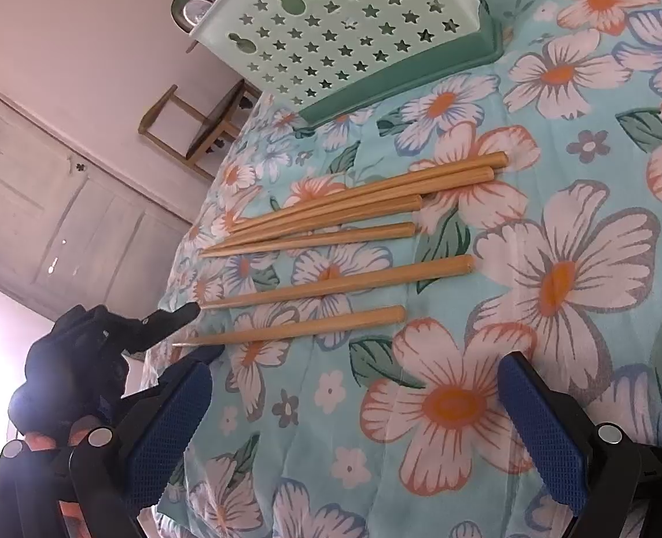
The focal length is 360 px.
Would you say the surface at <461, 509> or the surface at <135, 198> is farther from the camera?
surface at <135, 198>

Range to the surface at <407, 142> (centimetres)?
18.1

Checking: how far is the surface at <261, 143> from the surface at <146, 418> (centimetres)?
28.8

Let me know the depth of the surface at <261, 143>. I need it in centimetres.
31.6

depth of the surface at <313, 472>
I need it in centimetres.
12.8

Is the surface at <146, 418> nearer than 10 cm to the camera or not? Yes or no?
Yes.

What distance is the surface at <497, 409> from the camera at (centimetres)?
9.2

